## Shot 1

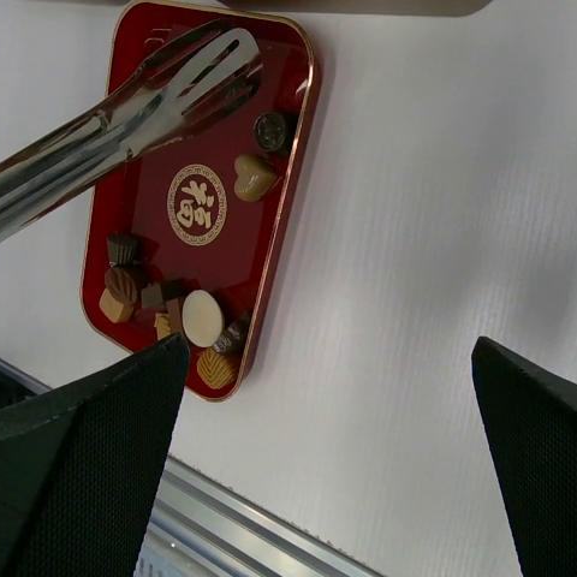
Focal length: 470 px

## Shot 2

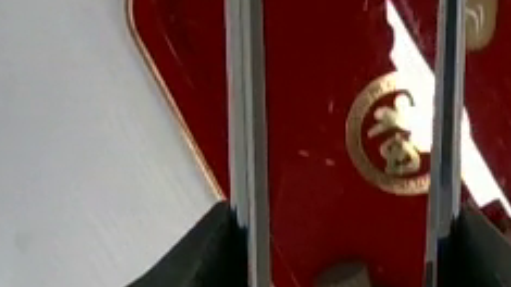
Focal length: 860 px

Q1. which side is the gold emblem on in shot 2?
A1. right

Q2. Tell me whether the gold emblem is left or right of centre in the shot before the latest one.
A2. left

